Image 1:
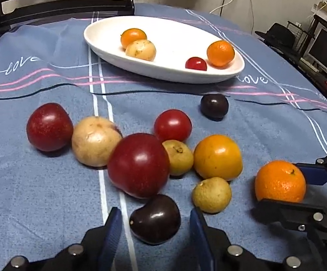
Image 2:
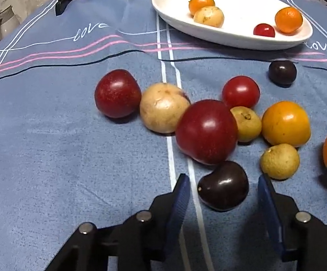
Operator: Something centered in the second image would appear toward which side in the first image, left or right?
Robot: left
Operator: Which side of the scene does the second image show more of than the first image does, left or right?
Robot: left
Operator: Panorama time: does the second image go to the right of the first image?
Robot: no
